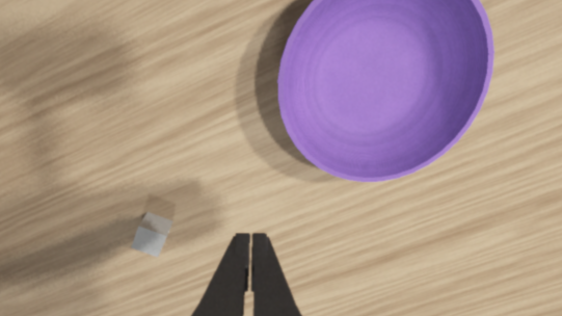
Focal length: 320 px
sideways alignment to the cube - 7 centimetres left.
gripper tip distance to the bowl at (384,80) - 14 centimetres.
gripper tip distance to the surface at (281,136) - 10 centimetres.
the surface at (397,155) distance from fingertips - 12 centimetres.
